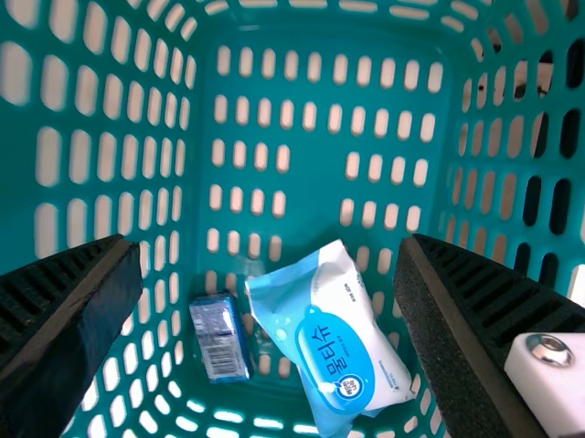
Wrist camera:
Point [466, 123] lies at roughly 25 centimeters from the camera.
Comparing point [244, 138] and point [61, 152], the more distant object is point [244, 138].
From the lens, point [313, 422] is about 30 centimeters away.
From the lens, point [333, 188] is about 29 centimeters away.
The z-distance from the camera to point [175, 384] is 30 centimeters.
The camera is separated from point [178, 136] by 26 centimeters.
